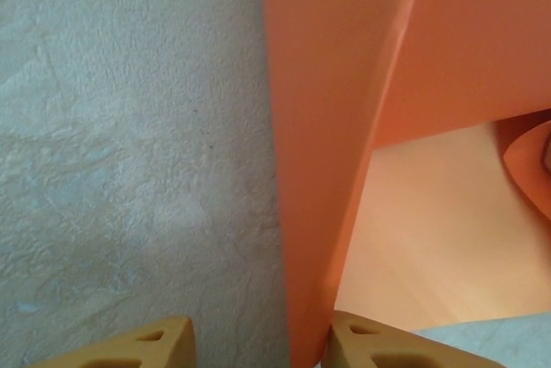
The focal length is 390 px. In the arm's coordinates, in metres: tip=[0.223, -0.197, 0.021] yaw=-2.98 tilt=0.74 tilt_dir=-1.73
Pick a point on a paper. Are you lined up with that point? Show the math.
Paper: at (318, 201)
Where the gripper would land if lowered vertically: (246, 326)
Offset right in the picture ~ 0.012 m
Offset up in the picture ~ 0.030 m
Picture right, in the arm's axes = (cos(yaw), sin(yaw)) = (cos(-2.98), sin(-2.98)) = (-0.987, -0.161)
Picture up, in the arm's axes = (-sin(yaw), cos(yaw)) = (0.161, -0.987)
Move = offset right * picture right + offset up * picture up = 0.012 * (-0.987, -0.161) + 0.030 * (0.161, -0.987) = (-0.007, -0.032) m
Goal = tip + move = (0.223, -0.197) + (-0.007, -0.032) = (0.216, -0.229) m
Distance to move = sqrt((-0.007)**2 + (-0.032)**2) = 0.033 m
Lined up (within 0.02 m)? 0.033 >= 0.02, so no
